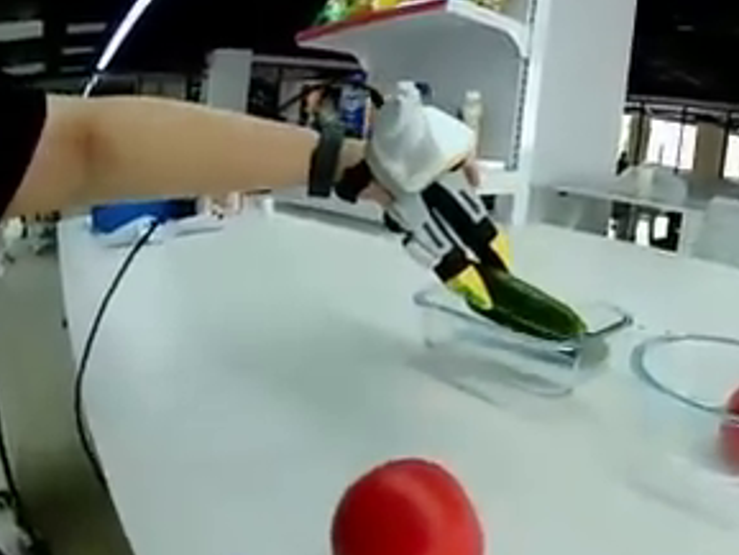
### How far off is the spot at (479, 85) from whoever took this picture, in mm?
1384 millimetres

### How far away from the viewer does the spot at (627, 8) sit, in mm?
3219 millimetres

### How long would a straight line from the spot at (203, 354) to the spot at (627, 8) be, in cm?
384.7 centimetres

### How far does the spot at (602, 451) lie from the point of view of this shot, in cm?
35.8 centimetres

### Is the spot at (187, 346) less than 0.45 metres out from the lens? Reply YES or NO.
NO

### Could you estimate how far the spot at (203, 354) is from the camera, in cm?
56.8 centimetres

